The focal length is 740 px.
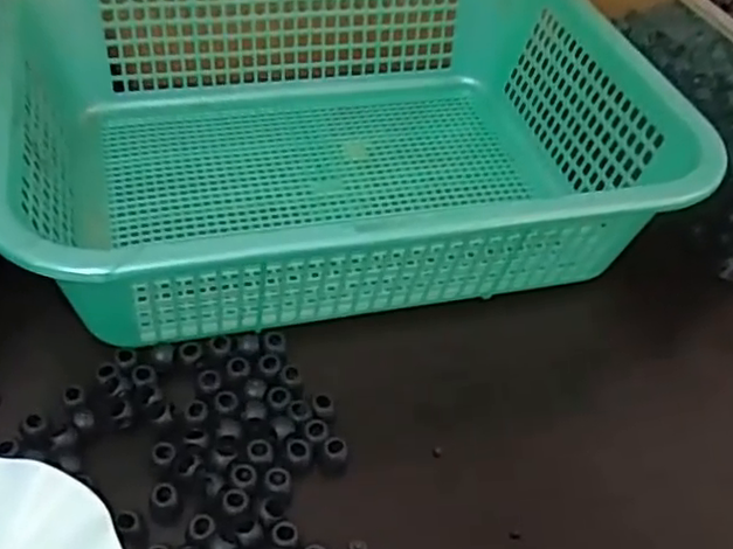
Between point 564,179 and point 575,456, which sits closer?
point 575,456

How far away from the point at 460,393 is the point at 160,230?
0.714 ft

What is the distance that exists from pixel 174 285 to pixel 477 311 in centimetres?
18.5

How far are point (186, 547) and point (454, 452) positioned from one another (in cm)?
14.4

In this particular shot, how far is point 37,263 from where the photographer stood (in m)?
0.31

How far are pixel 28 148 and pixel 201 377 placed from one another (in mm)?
154

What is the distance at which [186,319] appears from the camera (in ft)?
1.26

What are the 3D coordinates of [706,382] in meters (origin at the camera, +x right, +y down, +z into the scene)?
(0.197, 0.064, 0.438)

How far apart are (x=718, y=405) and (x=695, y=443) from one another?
0.03 m

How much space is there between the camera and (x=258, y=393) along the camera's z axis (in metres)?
0.38

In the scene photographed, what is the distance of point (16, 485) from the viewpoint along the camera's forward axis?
323mm

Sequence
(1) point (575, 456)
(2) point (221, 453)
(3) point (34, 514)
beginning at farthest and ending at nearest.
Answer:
(1) point (575, 456) → (2) point (221, 453) → (3) point (34, 514)

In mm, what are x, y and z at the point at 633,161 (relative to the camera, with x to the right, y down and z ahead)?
(165, -70, 473)

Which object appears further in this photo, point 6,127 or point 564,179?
point 564,179

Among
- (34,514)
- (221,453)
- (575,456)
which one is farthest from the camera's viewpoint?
(575,456)

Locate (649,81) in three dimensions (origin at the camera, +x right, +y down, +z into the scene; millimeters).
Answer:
(168, -115, 456)

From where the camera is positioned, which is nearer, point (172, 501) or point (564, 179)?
point (172, 501)

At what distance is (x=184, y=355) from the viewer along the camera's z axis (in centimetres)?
39.3

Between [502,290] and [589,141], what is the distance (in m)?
0.13

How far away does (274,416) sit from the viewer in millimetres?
373

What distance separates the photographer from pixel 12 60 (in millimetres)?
417

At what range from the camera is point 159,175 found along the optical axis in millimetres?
505

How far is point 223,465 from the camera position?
0.35 metres
